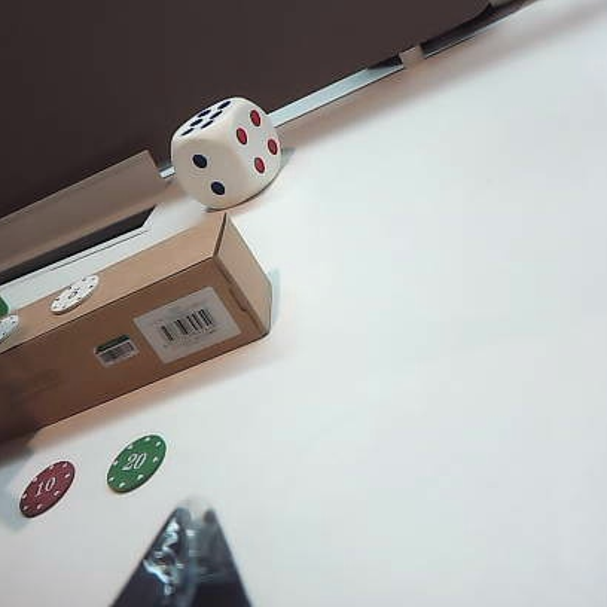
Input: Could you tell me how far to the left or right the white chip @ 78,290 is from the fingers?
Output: left: 12.5 centimeters
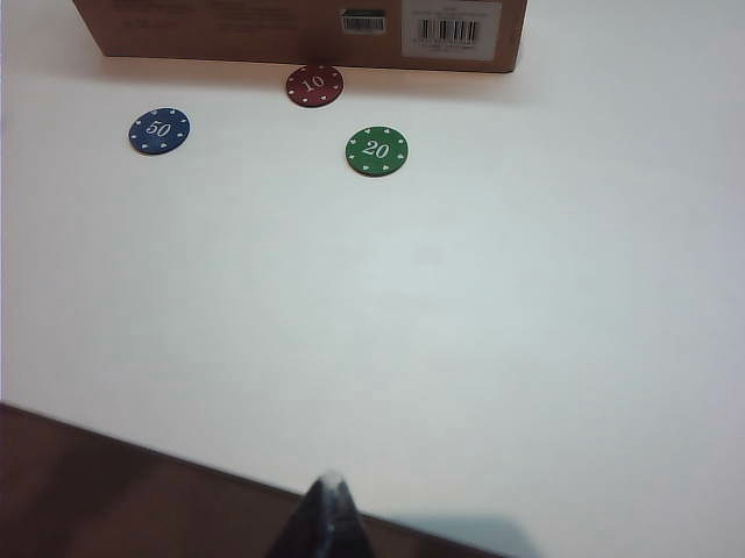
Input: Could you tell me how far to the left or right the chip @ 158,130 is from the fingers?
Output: left: 13.9 centimeters
